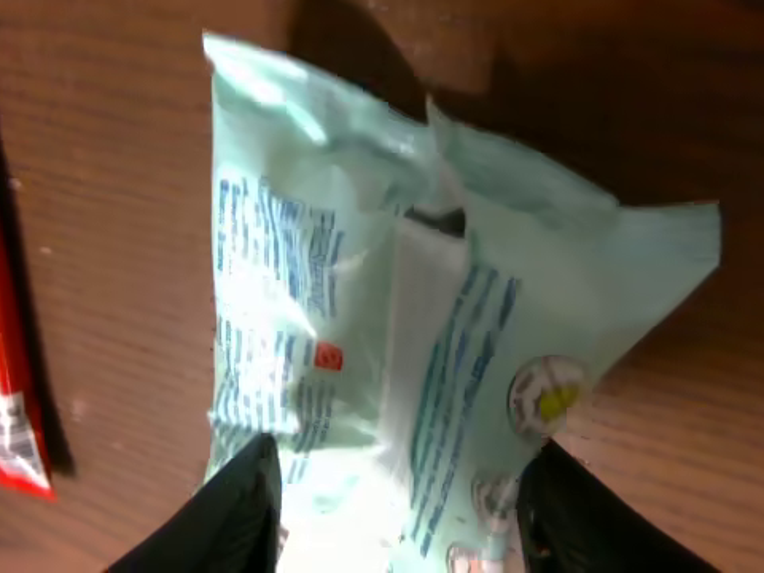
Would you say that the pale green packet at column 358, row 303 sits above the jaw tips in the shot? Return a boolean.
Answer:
true
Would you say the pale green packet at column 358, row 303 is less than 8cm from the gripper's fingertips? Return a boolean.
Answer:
true
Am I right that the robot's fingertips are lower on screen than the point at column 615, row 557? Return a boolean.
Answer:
false
